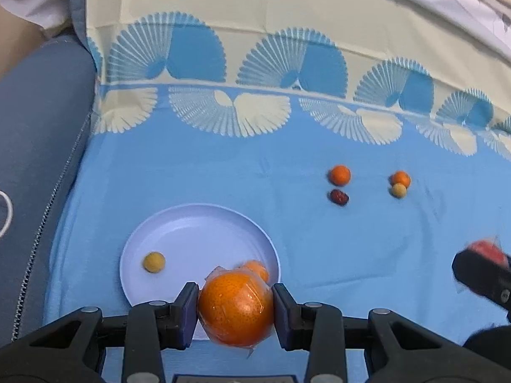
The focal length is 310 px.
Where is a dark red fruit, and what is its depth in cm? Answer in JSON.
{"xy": [339, 196], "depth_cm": 49.8}
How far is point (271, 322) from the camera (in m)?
0.126
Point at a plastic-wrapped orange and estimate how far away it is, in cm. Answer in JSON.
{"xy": [236, 313], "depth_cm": 12.2}
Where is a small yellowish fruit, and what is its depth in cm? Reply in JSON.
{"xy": [155, 261], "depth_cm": 37.8}
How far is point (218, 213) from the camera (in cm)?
44.0
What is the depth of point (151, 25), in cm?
55.1
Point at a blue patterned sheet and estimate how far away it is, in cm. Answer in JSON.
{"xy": [372, 228], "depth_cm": 47.5}
